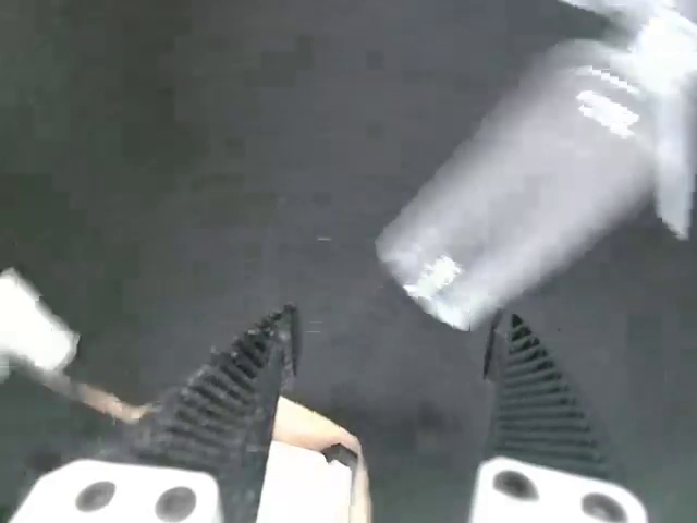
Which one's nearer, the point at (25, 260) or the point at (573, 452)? point at (573, 452)
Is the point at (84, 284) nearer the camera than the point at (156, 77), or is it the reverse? point at (156, 77)
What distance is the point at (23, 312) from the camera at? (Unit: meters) 0.214
